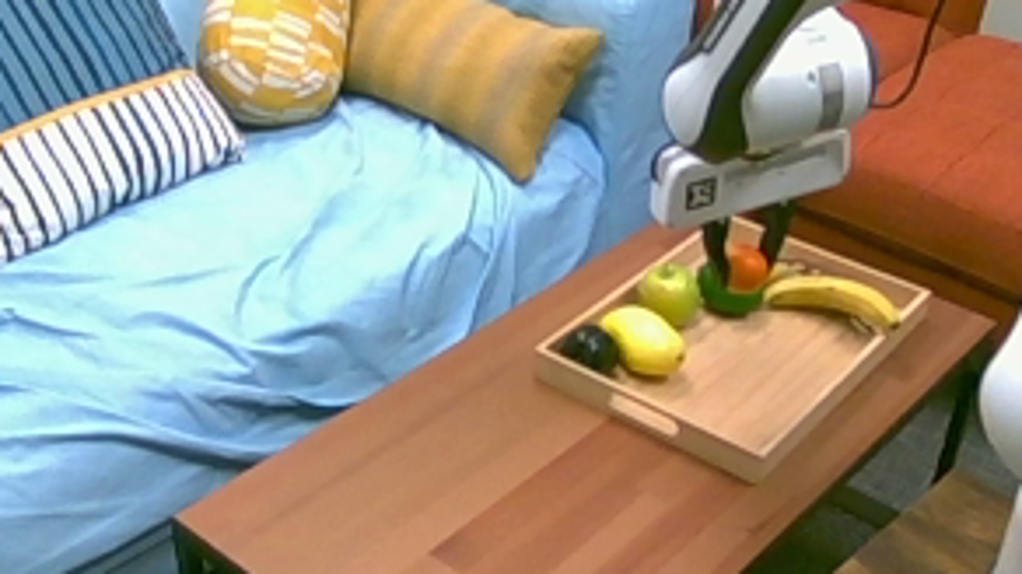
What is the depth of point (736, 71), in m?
1.068
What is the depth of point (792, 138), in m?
1.149
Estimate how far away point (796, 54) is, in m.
1.128
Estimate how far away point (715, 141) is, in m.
1.124
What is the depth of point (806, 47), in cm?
113.2
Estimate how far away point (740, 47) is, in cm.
105.7
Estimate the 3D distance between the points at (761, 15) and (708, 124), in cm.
11.5
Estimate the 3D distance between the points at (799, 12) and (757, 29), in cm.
3.7
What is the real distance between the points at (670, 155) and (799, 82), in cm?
18.1
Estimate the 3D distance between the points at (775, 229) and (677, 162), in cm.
15.3
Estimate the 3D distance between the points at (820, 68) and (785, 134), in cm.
5.9
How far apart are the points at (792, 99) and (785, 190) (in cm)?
22.3
